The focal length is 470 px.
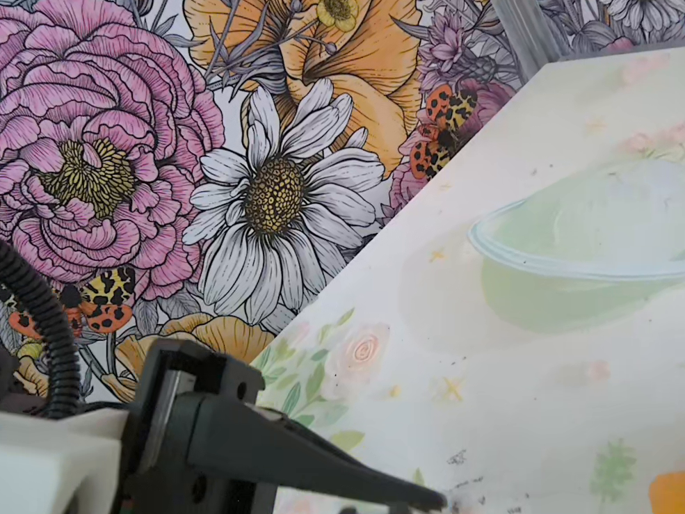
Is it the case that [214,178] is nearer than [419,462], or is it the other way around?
[419,462]

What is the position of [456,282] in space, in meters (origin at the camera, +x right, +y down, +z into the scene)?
(0.122, 0.026, 0.486)

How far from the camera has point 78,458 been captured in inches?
3.54

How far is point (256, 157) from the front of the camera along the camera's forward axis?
0.640 meters

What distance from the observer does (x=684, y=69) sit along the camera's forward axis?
46.5cm

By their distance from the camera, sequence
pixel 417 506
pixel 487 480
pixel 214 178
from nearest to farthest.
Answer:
pixel 417 506 < pixel 487 480 < pixel 214 178

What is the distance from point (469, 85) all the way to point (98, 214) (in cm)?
55.1

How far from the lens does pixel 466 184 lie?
1.993 ft

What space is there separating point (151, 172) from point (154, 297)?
155 millimetres

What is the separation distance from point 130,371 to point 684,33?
81.2cm

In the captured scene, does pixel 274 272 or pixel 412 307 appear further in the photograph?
pixel 274 272

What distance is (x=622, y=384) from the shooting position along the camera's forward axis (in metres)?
0.297

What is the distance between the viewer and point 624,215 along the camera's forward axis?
0.391m

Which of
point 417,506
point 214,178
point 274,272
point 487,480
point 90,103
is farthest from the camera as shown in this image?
point 274,272

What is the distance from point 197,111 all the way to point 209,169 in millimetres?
68

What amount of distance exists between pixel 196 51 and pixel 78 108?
14.6cm

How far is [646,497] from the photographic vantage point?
24.6 cm

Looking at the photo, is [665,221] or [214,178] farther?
[214,178]

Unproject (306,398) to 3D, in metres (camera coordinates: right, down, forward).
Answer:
(-0.038, 0.148, 0.526)

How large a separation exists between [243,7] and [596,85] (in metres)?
0.444

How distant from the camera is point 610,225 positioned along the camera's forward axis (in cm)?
39.5

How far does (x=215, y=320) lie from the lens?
679 mm

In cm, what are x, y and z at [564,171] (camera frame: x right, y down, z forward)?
(24.0, -8.5, 48.7)
